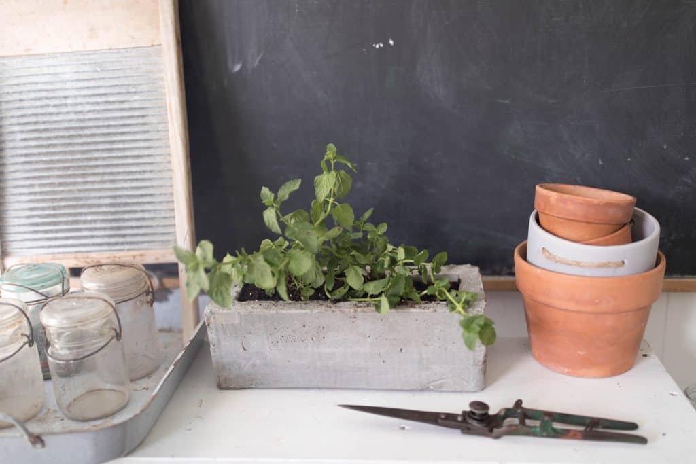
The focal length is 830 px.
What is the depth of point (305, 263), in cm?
84.5
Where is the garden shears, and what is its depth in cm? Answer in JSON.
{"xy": [516, 422], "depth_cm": 86.1}
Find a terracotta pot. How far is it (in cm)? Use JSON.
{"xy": [585, 317], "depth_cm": 91.1}
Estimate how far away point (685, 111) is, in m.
1.01
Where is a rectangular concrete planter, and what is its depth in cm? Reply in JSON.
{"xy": [347, 344], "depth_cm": 90.9}
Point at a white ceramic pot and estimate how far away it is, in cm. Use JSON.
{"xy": [597, 254], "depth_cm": 89.1}
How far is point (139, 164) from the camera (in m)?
1.07
